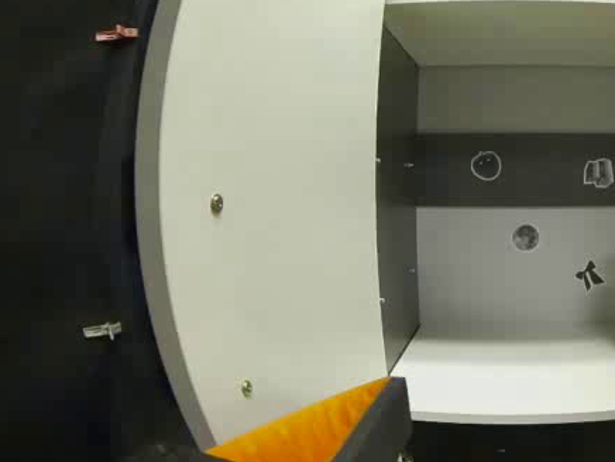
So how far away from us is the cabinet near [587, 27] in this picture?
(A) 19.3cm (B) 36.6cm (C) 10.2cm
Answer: B
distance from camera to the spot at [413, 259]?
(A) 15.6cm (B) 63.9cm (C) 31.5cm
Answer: B
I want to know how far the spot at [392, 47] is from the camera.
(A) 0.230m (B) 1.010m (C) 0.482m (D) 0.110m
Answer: C
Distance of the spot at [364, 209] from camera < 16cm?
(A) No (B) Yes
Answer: A
